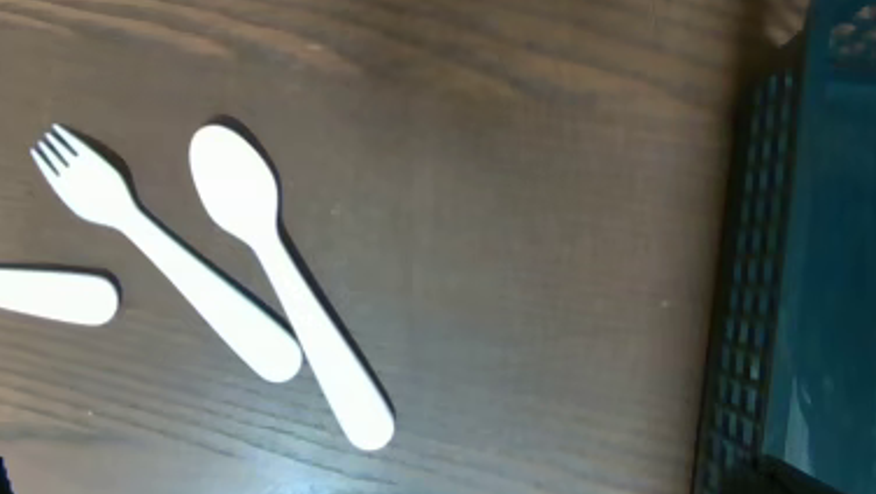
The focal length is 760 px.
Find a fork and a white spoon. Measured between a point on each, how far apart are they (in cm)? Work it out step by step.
Fork: pixel (87, 180), depth ~ 34.7 cm
White spoon: pixel (234, 175), depth ~ 34.3 cm
Gap in the image plane ~ 6.8 cm
Depth gap = 34.7 - 34.3 = 0.4 cm
Total distance = sqrt(gap in the image plane**2 + depth gap**2) = sqrt(6.8**2 + 0.4**2) = 6.8 cm
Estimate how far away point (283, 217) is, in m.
0.347
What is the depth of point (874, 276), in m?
0.326
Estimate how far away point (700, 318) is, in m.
0.333
